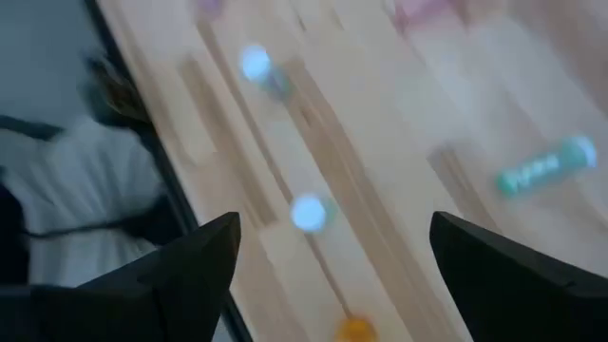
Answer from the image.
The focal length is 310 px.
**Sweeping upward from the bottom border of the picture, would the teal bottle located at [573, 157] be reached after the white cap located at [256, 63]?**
no

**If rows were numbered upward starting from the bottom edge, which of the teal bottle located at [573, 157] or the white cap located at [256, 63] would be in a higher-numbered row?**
the white cap

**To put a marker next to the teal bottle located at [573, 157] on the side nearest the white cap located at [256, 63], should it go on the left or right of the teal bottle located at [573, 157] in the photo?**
left

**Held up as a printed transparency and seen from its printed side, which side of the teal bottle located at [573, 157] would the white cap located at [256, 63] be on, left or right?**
left

